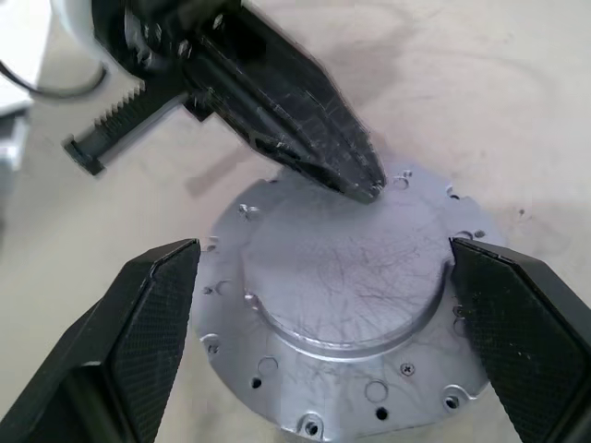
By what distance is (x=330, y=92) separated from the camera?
105 mm

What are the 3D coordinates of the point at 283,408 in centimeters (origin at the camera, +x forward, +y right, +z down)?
(9.0, -0.2, 4.6)

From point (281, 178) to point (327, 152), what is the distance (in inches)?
1.06

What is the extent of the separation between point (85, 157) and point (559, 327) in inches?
5.30

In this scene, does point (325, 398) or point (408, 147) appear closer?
point (325, 398)

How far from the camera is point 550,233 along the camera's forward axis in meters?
0.140

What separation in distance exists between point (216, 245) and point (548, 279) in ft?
0.298

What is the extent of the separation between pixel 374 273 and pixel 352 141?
3.9 centimetres

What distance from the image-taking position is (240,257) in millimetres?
113

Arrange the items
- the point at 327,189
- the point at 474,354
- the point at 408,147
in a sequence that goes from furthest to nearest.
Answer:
the point at 408,147
the point at 327,189
the point at 474,354

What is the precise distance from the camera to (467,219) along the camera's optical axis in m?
0.112

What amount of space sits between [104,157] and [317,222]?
0.076 metres

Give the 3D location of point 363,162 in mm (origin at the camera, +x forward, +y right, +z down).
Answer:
(109, 21, -18)

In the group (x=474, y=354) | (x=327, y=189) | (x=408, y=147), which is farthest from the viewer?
(x=408, y=147)

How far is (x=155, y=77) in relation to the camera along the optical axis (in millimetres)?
124

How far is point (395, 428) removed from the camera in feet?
0.276

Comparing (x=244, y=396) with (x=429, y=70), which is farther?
(x=429, y=70)

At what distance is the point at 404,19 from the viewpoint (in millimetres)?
235

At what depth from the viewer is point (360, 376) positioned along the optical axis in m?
0.091

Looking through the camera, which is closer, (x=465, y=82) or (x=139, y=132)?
(x=139, y=132)

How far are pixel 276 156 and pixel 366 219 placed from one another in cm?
3.3

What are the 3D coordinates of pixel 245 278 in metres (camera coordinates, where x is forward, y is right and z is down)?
(0.108, -0.014, 0.017)

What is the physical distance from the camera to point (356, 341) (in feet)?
0.299
